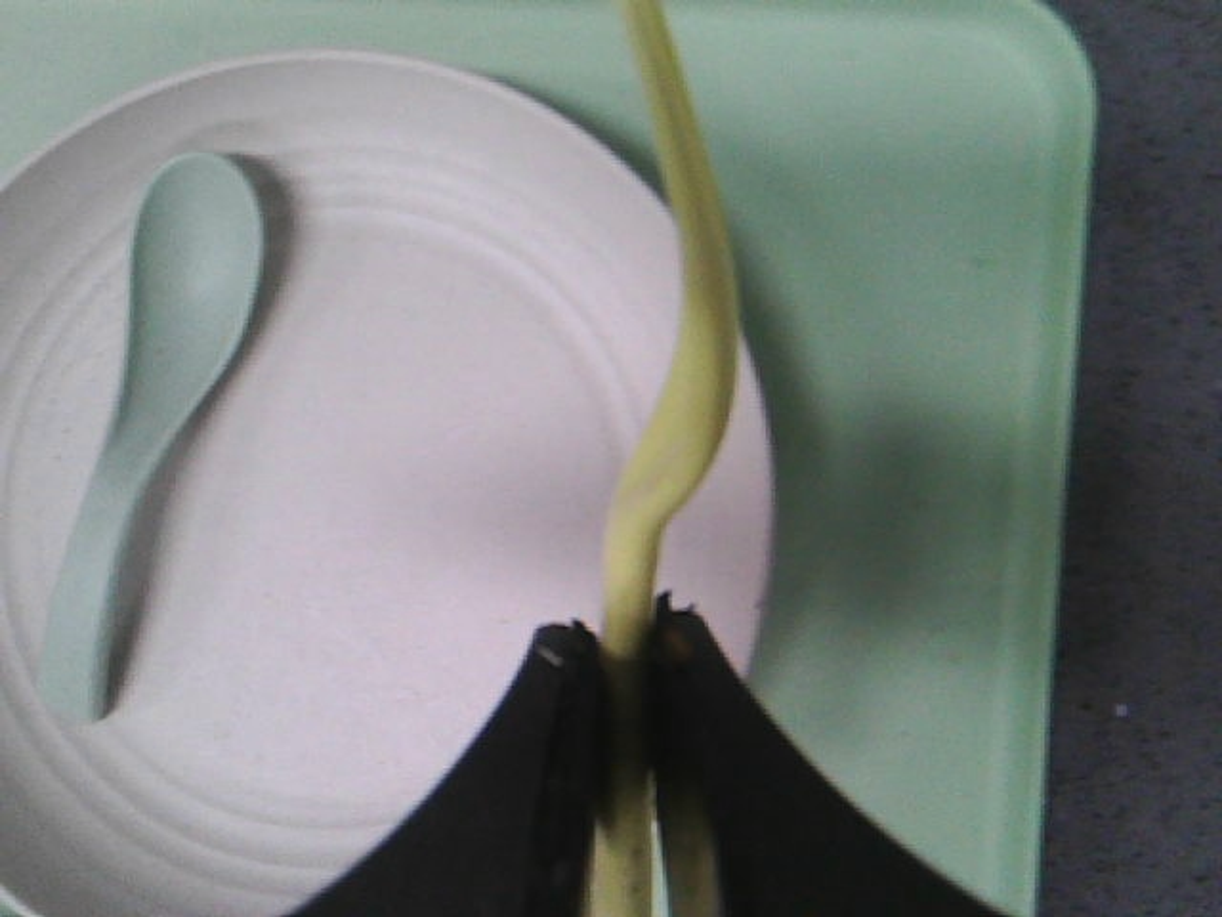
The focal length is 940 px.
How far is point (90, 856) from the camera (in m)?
0.241
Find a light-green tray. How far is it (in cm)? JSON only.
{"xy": [902, 142], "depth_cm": 25.2}
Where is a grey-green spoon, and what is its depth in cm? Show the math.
Position in the image: (197, 243)
Opposite edges: (92, 719), (219, 156)
Apparent span = sqrt((219 - 92)**2 + (719 - 156)**2) = 577 px
Physical span ~ 15.3 cm
Distance from the camera = focal length * physical span / apparent span = 940 * 15.3 / 577 = 24.9 cm
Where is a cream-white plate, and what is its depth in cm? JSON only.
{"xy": [379, 507], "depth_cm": 25.2}
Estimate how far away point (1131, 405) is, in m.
0.248
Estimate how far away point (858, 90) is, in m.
0.253
